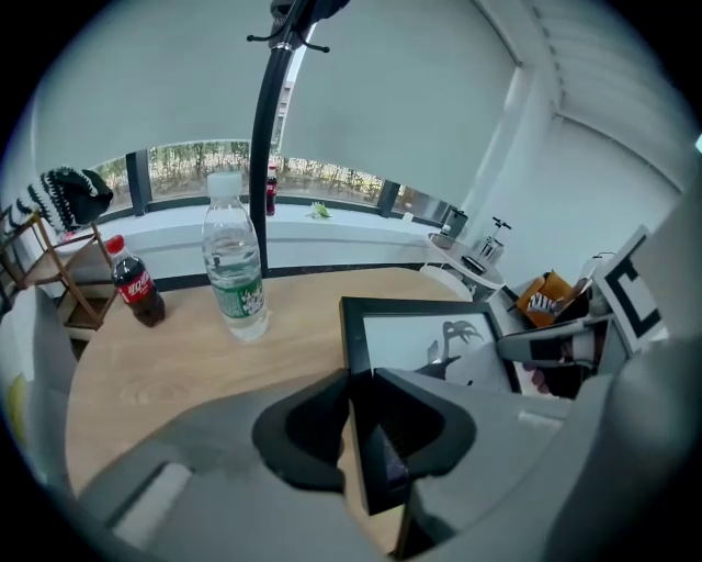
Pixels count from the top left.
Tell me if the spot at [323, 278] is beyond 200 millimetres from the camera. True or false?
true
What's the distance between the spot at [396, 290] and the spot at [290, 341]?
The vector from the spot at [396, 290] to the spot at [290, 341] has a length of 290 millimetres.
Checking: how far is the spot at [313, 304] from my camera right now?
Along the camera's viewing axis, the spot at [313, 304] is 317 millimetres out.
Please report the distance between the lens and the spot at [396, 290].
The depth at the spot at [396, 290] is 428 millimetres.
Depth-wise, which is further back, the spot at [393, 248] or the spot at [320, 291]?
Of the spot at [393, 248] and the spot at [320, 291], the more remote from the camera is the spot at [393, 248].
What's the distance from my viewpoint to the spot at [290, 341]?
From the lens, the spot at [290, 341] is about 244 millimetres away.
distance camera the spot at [226, 251]
In this image, the depth of the spot at [226, 251] is roughly 136 millimetres.
